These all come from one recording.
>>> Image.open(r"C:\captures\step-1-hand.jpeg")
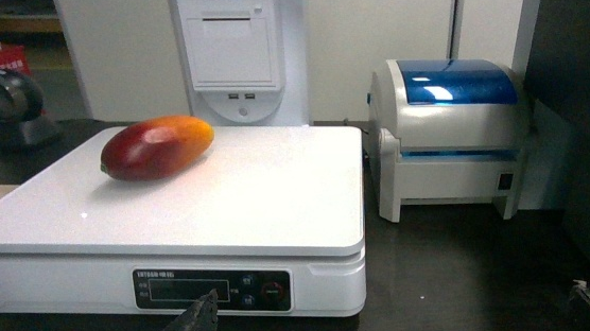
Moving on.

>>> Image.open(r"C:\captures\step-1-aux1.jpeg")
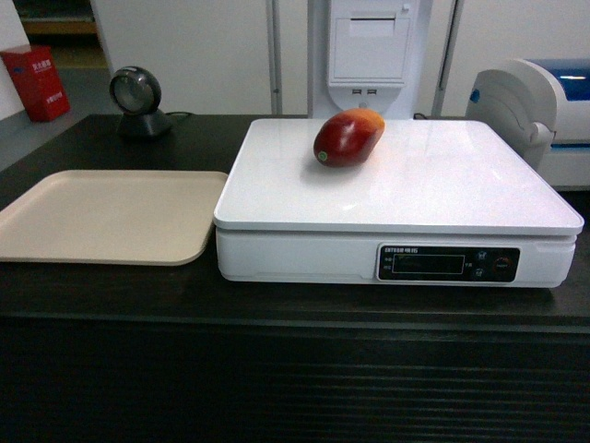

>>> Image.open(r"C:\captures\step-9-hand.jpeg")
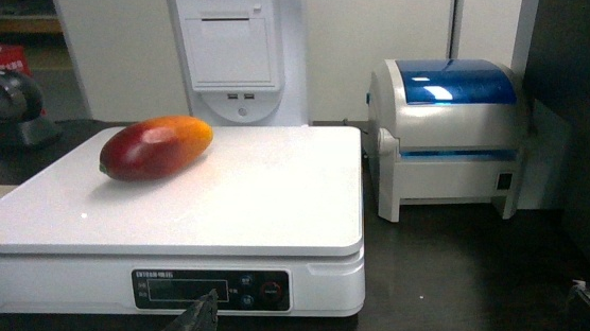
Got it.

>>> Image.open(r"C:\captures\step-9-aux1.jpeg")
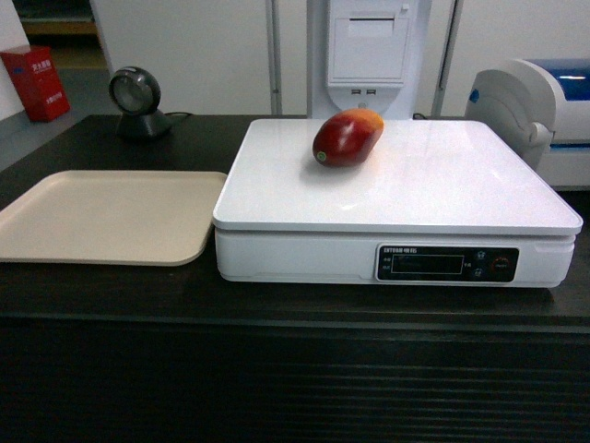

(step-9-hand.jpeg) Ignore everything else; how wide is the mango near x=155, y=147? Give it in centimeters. ~6.0cm.
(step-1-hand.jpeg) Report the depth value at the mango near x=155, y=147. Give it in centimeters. ~41.3cm.
